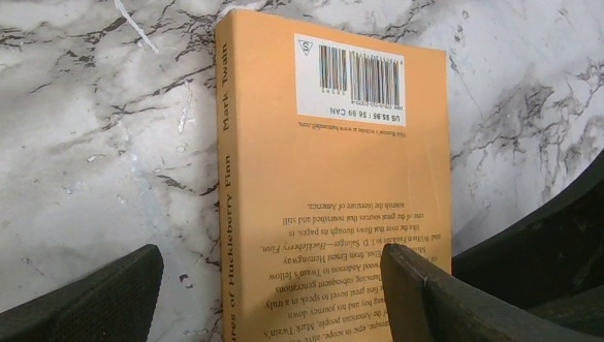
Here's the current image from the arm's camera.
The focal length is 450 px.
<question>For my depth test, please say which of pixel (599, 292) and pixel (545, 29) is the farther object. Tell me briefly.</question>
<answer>Pixel (545, 29) sits farther back.</answer>
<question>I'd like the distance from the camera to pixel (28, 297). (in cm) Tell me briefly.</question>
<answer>I'd say 13.2 cm.</answer>
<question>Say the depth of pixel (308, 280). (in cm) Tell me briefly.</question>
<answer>Roughly 16.5 cm from the viewpoint.</answer>
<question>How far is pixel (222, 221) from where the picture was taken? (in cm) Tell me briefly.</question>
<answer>The depth is 16.4 cm.</answer>
